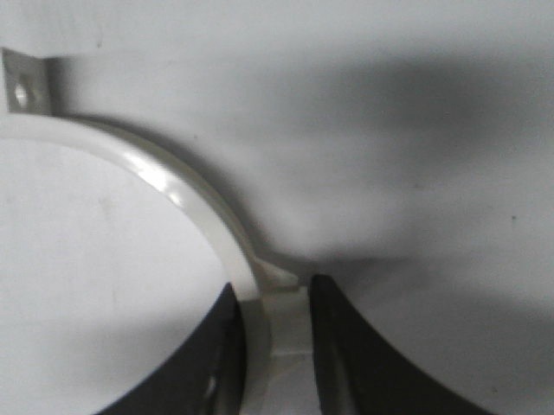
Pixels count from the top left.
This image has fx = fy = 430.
[request] Nearer to camera: point (405,402), or point (195,17)?
[reply] point (405,402)
[request] Nearer to camera: point (437,60), or point (254,350)?
[reply] point (254,350)
[request] How far away does point (514,150) sit from the point where this was shot, in mm? Just the number.
[reply] 126
